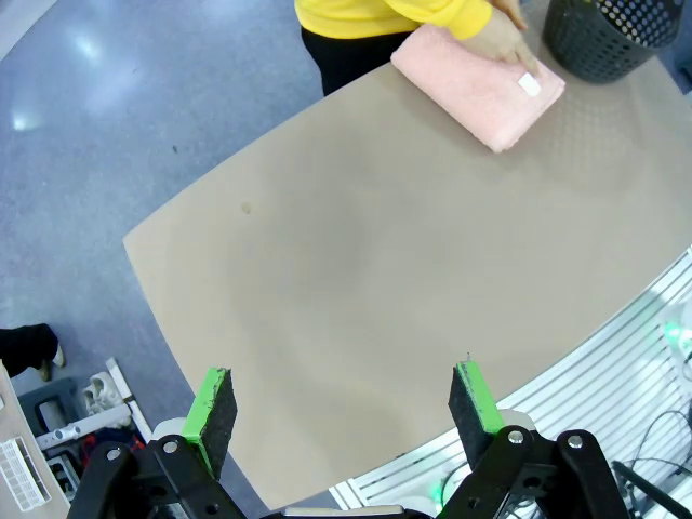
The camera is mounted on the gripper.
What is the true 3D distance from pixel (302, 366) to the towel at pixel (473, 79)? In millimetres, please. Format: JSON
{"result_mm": 557}
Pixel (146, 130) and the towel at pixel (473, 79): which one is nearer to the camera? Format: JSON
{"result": "towel at pixel (473, 79)"}
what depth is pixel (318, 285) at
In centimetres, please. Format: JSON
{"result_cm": 64.4}
